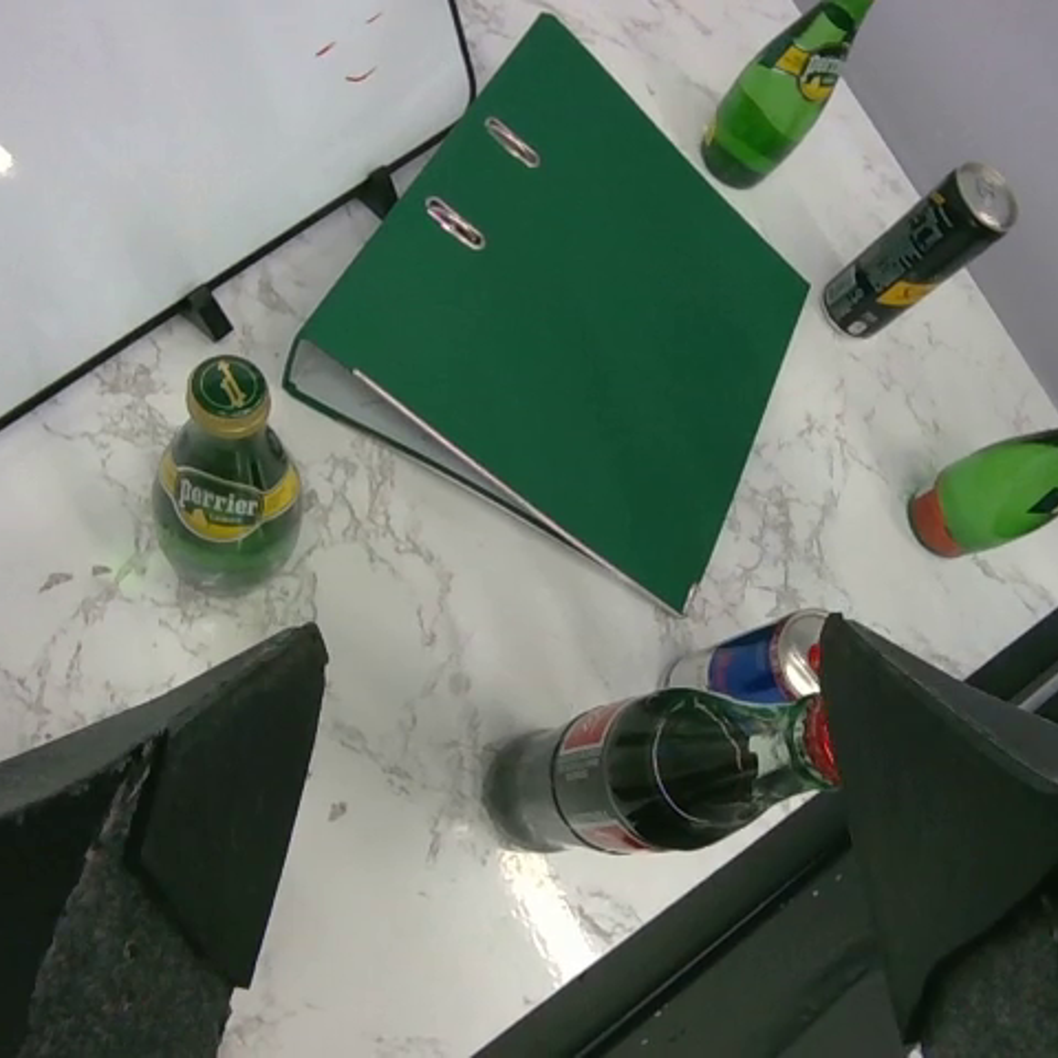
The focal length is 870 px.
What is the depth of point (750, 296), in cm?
64.8
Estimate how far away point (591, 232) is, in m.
0.567
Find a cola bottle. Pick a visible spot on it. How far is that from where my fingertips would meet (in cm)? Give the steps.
Where the fingertips would meet: pixel (567, 640), depth ≈ 14.9 cm
Cola bottle: pixel (664, 768), depth ≈ 30.6 cm
Ahead = object depth - fingertip depth = 30.6 - 14.9 = 15.7 cm
Right of the fingertips ≈ 3.3 cm
Down from the fingertips ≈ 6.5 cm
Total distance = √(ahead² + right² + down²) = √(15.7² + 3.3² + 6.5²) = 17.3 cm
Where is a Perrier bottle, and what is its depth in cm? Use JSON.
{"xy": [230, 479], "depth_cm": 34.2}
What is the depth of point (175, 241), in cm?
46.3
